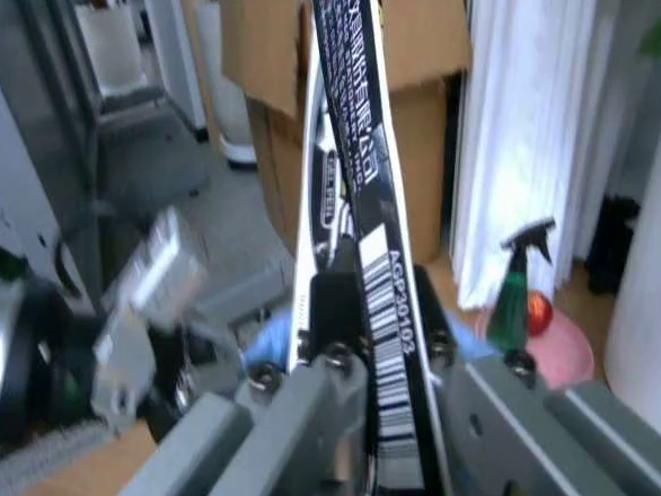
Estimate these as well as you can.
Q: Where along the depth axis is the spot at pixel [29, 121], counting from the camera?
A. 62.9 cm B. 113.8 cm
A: A. 62.9 cm
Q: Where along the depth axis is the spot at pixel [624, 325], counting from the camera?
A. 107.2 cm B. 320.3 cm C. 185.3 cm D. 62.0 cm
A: D. 62.0 cm
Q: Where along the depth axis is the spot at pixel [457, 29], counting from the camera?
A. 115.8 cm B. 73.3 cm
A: B. 73.3 cm
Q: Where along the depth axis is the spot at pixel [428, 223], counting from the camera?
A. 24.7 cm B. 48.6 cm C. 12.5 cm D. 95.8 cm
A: D. 95.8 cm
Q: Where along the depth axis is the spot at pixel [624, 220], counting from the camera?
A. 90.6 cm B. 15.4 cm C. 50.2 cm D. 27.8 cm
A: A. 90.6 cm
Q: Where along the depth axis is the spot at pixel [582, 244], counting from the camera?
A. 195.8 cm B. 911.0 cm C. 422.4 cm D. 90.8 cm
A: D. 90.8 cm
